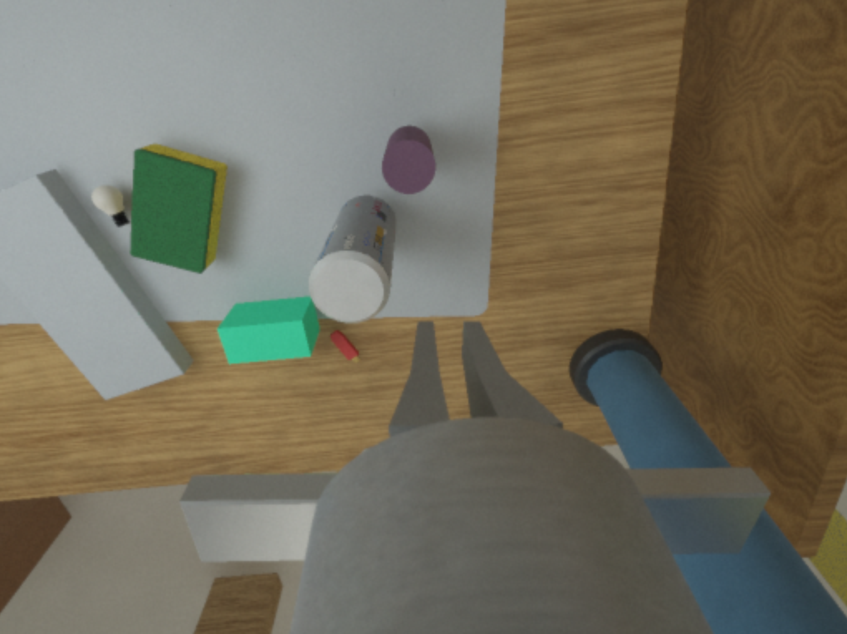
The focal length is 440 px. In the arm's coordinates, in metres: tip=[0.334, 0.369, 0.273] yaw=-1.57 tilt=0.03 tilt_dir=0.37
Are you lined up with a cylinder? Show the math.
Cylinder: pixel (409, 160)
Where the gripper would land: (426, 175)
Error right in the image ≈ -0.013 m
Error up in the image ≈ 0.011 m
Image right, in the arm's axes = (cos(yaw), sin(yaw)) = (cos(-1.57), sin(-1.57)) = (0.001, -1.000)
Image up, in the arm's axes = (-sin(yaw), cos(yaw)) = (1.000, 0.001)
Move = error right * image right + error up * image up = -0.013 * (0.001, -1.000) + 0.011 * (1.000, 0.001) = (0.011, 0.013) m
Target = tip + move = (0.334, 0.369) + (0.011, 0.013) = (0.345, 0.382) m
Distance to move = sqrt(0.011^2 + 0.013^2) = 0.017 m
Lined up (within 0.02 m)? 0.017 < 0.02, so yes
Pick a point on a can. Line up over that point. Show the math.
Can: pixel (356, 261)
Where the gripper would land: (426, 175)
Error right in the image ≈ -0.045 m
Error up in the image ≈ -0.039 m
Image right, in the arm's axes = (cos(yaw), sin(yaw)) = (cos(-1.57), sin(-1.57)) = (0.001, -1.000)
Image up, in the arm's axes = (-sin(yaw), cos(yaw)) = (1.000, 0.001)
Move = error right * image right + error up * image up = -0.045 * (0.001, -1.000) + (-0.039) * (1.000, 0.001) = (-0.039, 0.045) m
Target = tip + move = (0.334, 0.369) + (-0.039, 0.045) = (0.295, 0.414) m
Distance to move = sqrt((-0.039)^2 + 0.045^2) = 0.060 m
Already lined up (within 0.02 m)? 0.060 >= 0.02, so no
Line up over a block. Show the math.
Block: pixel (269, 331)
Where the gripper would land: (426, 175)
Error right in the image ≈ -0.140 m
Error up in the image ≈ -0.149 m
Image right, in the arm's axes = (cos(yaw), sin(yaw)) = (cos(-1.57), sin(-1.57)) = (0.001, -1.000)
Image up, in the arm's axes = (-sin(yaw), cos(yaw)) = (1.000, 0.001)
Move = error right * image right + error up * image up = -0.140 * (0.001, -1.000) + (-0.149) * (1.000, 0.001) = (-0.149, 0.140) m
Target = tip + move = (0.334, 0.369) + (-0.149, 0.140) = (0.185, 0.509) m
Distance to move = sqrt((-0.149)^2 + 0.140^2) = 0.204 m
Already lined up (within 0.02 m)? 0.204 >= 0.02, so no
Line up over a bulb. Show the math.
Bulb: pixel (110, 203)
Where the gripper would land: (426, 175)
Error right in the image ≈ -0.268 m
Error up in the image ≈ -0.037 m
Image right, in the arm's axes = (cos(yaw), sin(yaw)) = (cos(-1.57), sin(-1.57)) = (0.001, -1.000)
Image up, in the arm's axes = (-sin(yaw), cos(yaw)) = (1.000, 0.001)
Move = error right * image right + error up * image up = -0.268 * (0.001, -1.000) + (-0.037) * (1.000, 0.001) = (-0.037, 0.268) m
Target = tip + move = (0.334, 0.369) + (-0.037, 0.268) = (0.297, 0.637) m
Distance to move = sqrt((-0.037)^2 + 0.268^2) = 0.271 m
Already lined up (within 0.02 m)? 0.271 >= 0.02, so no
